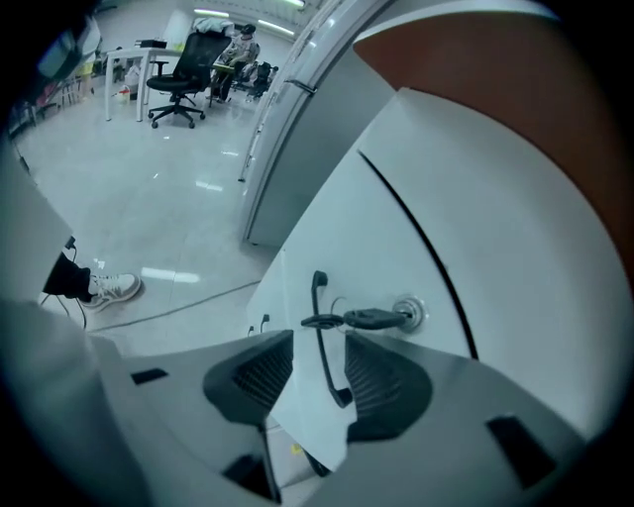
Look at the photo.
> Give the range difference of the point at (246, 237) relative to the point at (219, 307).
A) 3.7 centimetres B) 15.2 centimetres C) 1.9 centimetres D) 7.5 centimetres
B)
> Is it more than 11 centimetres from the camera to the point at (420, 277)?
A) No B) Yes
A)
> How much more depth does the point at (236, 163) have than the point at (259, 280)?
A) 7.5 centimetres B) 16.3 centimetres C) 35.7 centimetres
C)
